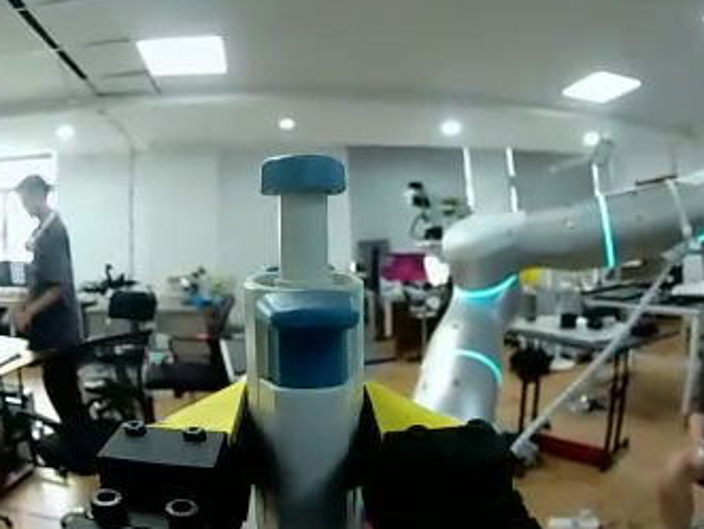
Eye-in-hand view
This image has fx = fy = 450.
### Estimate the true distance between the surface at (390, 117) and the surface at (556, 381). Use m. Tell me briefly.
roughly 3.03 meters

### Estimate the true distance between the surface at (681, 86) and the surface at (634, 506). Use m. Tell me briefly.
roughly 3.96 meters

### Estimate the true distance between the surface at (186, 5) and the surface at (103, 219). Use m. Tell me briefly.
roughly 3.38 meters

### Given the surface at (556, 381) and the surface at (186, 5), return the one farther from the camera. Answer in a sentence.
That's the surface at (556, 381).

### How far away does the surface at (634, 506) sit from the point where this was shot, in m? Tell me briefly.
Roughly 1.58 meters.

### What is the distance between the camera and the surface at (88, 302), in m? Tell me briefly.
Estimated at 3.78 meters.

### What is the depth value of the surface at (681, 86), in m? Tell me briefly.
About 3.42 meters from the camera.

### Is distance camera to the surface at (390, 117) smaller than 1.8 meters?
no

